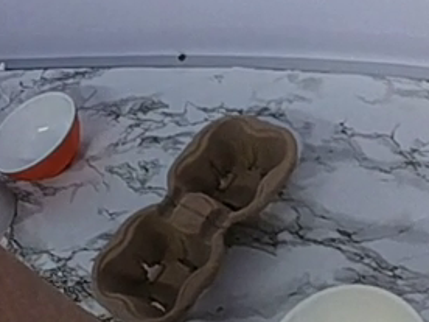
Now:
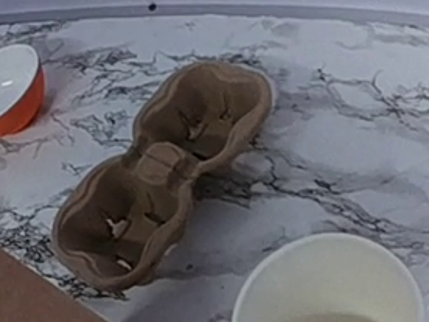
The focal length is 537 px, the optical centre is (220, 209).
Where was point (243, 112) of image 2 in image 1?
[271, 166]
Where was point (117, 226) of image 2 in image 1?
[152, 270]
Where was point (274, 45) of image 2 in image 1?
[299, 99]
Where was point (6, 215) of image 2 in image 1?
[44, 256]
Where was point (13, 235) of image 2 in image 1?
[50, 275]
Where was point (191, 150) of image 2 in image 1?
[222, 199]
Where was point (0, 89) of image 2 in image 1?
[37, 134]
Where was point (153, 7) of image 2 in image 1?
[182, 57]
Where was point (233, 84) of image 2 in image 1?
[262, 138]
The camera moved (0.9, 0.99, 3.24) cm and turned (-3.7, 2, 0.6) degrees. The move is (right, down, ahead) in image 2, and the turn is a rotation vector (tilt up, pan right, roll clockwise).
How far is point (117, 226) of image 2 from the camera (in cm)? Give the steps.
Match in image 1: (152, 270)
Lens distortion: small
Corrected for the turn = (152, 270) rotated by (3.7, -2, -0.6) degrees = (134, 236)
Shift in x = 134 - 117 = 17 px
Pixels from centre = 134 - 220 = -86 px
Depth = (focal length * move right - pixels from centre * move ahead) / shift = (537 * 0.9 - (-86) * 3.24) / 17 = (483.3 - (-278.64)) / 17 = 761.94 / 17 = 44.8 cm
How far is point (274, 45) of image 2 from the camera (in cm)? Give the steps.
Match in image 1: (299, 99)
Lens distortion: too large to triangulate
Depth by eye ≈ 51.1 cm
